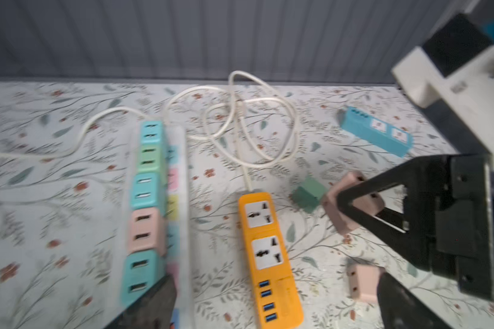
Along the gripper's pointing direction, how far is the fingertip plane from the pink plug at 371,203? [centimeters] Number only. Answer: 7.8
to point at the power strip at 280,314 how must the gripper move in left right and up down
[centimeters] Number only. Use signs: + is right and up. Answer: [0.6, -14.2]
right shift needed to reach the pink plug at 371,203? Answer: Yes.
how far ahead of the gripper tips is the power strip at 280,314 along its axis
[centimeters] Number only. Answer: 6.6
